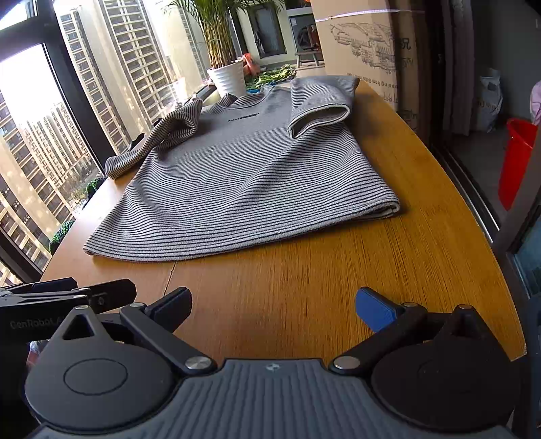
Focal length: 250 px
I need to know: is the wooden table @ (338,277) nearer the camera than the grey striped T-shirt @ (250,182) is?
=> Yes.
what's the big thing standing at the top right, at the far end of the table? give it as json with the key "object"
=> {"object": "cardboard box"}
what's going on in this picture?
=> a grey striped piece of clothing is spread out on a wooden table, with a potted plant and a cardboard box behind it and black gripper parts in front.
Is the spot at (365,240) more distant from the camera than 80 millimetres?
=> Yes.
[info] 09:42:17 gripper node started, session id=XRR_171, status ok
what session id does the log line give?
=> the session id is XRR_171.
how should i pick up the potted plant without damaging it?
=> hold it by the pot, not the leaves
I'm checking: the spot at (120,370) further than 20 millimetres from the camera?
=> Yes.
From where the camera stands, is the spot at (223,308) or the spot at (278,198) closer?
=> I'd say the spot at (223,308).
